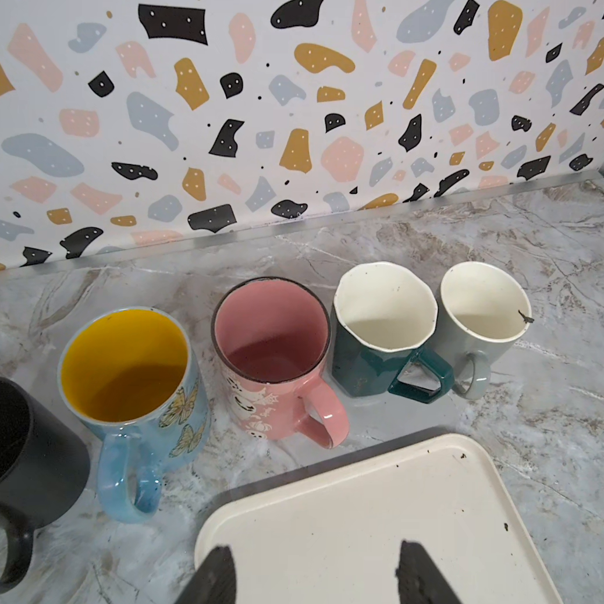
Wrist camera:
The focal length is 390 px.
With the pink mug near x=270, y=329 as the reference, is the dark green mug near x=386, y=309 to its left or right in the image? right
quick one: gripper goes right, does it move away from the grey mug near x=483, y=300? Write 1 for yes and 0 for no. 0
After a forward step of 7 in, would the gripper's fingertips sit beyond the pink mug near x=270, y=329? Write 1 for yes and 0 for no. 0
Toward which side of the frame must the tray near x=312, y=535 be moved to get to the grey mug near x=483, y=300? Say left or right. right
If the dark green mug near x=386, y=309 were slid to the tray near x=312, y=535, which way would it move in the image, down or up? down
